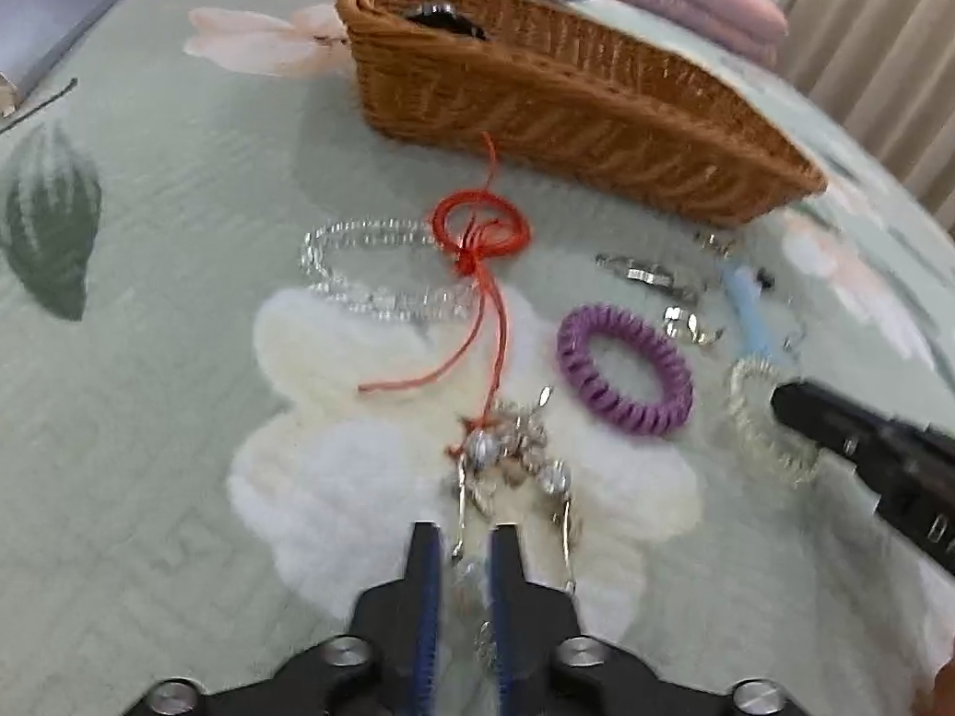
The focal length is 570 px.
Prompt: Does the purple coil come in wider than 0.032 metres?
[1] Yes
[2] No
Response: [1] Yes

Prompt: With the wrist camera held in place, toward which side should the purple coil be moved to centre it horizontally in the image?
[1] left
[2] right
Response: [1] left

Prompt: With the purple coil as the fixed target, is the wicker basket located at column 571, row 96 moved down or up in the image?
[1] up
[2] down
Response: [2] down

